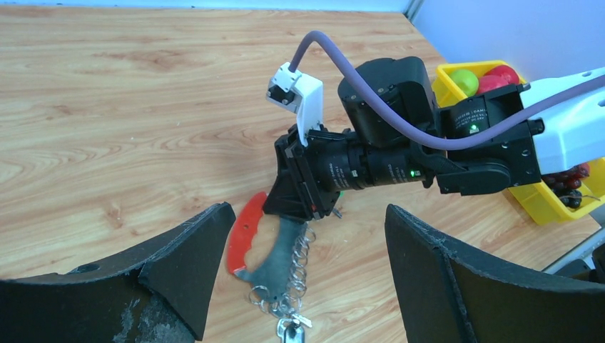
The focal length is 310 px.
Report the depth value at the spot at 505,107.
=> 24.9 centimetres.
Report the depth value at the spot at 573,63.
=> 63.3 centimetres.
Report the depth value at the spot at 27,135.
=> 37.7 centimetres.
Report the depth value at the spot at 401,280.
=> 12.3 centimetres.
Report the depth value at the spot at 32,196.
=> 34.0 centimetres.
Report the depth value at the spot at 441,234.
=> 10.7 centimetres.
